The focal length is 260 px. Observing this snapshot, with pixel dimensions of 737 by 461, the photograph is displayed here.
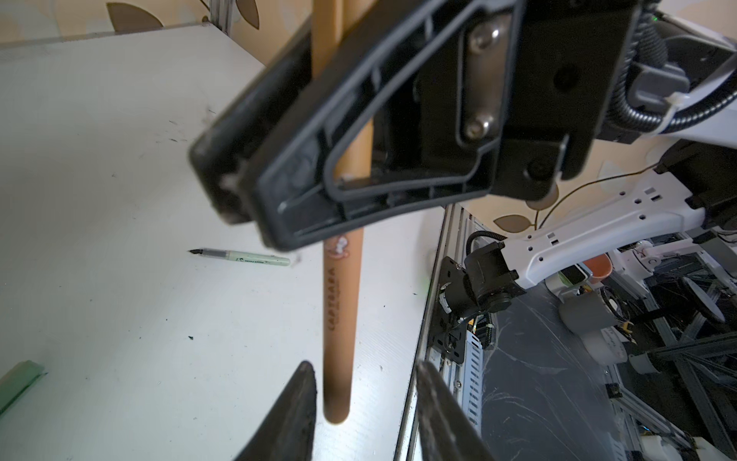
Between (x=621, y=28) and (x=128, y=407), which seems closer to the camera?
(x=621, y=28)

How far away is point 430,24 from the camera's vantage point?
0.054m

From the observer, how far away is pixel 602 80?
0.071m

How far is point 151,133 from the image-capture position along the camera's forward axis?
0.383m

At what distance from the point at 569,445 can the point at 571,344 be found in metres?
0.239

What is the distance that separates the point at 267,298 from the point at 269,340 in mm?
50

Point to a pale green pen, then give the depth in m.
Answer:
(243, 256), 0.352 m

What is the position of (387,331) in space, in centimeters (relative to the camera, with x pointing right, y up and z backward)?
(3.0, -14.9, -40.3)

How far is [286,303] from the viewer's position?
351 mm

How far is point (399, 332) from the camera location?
412mm

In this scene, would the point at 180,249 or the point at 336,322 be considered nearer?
the point at 336,322

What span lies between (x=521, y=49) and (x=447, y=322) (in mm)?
440

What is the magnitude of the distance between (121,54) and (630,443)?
3.924ft

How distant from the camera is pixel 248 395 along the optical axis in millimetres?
280

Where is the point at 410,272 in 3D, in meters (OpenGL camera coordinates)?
(0.083, -0.078, -0.496)

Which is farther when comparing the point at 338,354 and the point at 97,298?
the point at 97,298

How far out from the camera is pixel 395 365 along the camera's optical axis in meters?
0.381

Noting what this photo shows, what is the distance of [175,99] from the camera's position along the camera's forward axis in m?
0.438
